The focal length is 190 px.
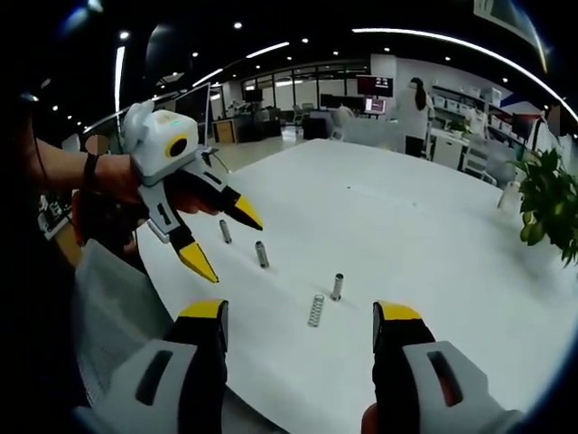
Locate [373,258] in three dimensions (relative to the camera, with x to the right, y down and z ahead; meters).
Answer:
(0.152, 0.073, 0.352)

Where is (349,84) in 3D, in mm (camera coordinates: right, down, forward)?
(1610, -4160, 4597)

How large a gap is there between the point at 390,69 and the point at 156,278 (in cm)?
642.9

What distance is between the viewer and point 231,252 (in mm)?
391

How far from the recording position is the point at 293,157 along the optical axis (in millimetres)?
888

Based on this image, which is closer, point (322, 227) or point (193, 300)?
point (193, 300)

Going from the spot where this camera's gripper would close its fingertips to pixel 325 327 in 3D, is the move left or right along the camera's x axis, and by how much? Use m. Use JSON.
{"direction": "right", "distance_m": 0.039}

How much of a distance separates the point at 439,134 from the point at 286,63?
204.66 inches

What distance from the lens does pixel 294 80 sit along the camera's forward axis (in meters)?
4.947

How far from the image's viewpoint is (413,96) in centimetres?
163.7

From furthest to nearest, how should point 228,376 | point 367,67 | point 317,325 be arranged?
1. point 367,67
2. point 317,325
3. point 228,376

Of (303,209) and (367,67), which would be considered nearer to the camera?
(303,209)

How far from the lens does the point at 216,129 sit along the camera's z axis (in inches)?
188.93

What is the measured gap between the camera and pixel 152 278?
0.327 m

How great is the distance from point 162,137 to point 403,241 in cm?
45.4

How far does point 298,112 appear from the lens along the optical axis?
502.4 centimetres

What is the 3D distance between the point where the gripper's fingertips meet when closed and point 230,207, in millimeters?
149

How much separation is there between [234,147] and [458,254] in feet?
16.231

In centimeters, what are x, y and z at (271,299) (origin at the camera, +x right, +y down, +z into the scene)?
(-4.1, 13.0, 29.6)

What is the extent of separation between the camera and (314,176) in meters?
0.682

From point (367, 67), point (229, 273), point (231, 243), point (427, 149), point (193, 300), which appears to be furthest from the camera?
point (367, 67)

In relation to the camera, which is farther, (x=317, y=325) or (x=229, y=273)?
(x=229, y=273)

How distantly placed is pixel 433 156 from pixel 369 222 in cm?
266.1

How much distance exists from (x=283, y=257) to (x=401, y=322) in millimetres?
311

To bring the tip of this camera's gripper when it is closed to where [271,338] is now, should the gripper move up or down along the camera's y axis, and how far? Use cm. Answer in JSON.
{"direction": "down", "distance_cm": 10.8}

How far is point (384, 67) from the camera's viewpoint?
149.79 inches

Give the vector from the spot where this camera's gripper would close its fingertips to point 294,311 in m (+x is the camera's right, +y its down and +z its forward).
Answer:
(-0.006, 0.079, 0.150)
